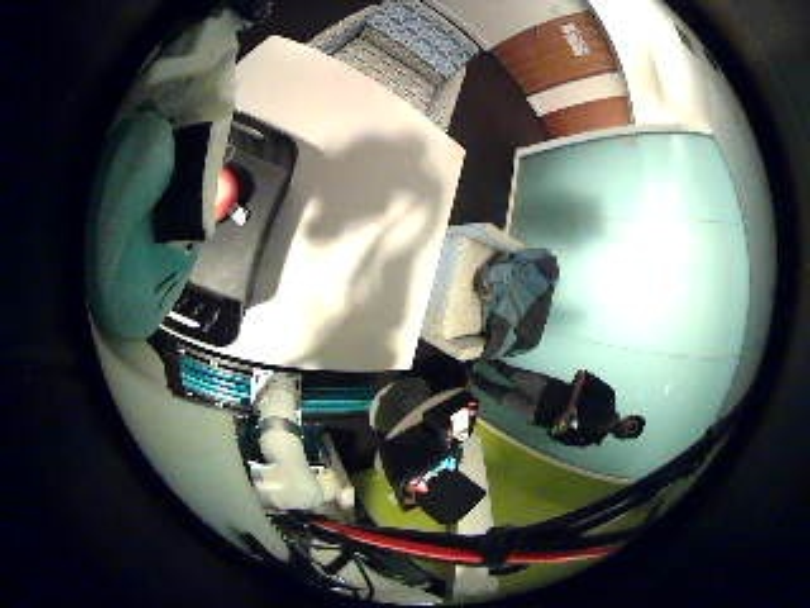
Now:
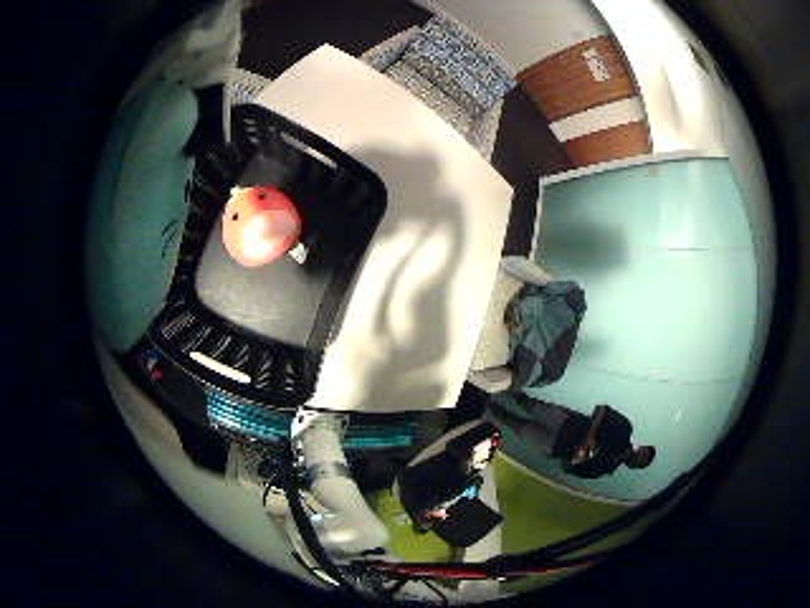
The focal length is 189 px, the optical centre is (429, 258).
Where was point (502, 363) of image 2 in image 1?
[475, 331]
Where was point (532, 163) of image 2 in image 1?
[507, 135]
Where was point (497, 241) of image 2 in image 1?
[446, 204]
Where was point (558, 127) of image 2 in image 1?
[535, 101]
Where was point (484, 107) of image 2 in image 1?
[446, 77]
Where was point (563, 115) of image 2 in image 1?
[540, 88]
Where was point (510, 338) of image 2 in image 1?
[481, 305]
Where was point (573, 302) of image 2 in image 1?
[545, 269]
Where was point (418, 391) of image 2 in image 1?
[365, 350]
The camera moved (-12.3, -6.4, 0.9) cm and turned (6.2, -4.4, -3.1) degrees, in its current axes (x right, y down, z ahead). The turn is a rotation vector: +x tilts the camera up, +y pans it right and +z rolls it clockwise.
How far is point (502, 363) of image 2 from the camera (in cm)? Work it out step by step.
Match in image 1: (475, 331)
Lens distortion: too large to triangulate
Depth by eye: about 117.3 cm
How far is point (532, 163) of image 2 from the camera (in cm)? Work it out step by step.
Match in image 1: (507, 135)
Lens distortion: too large to triangulate
Depth by eye: about 255.4 cm
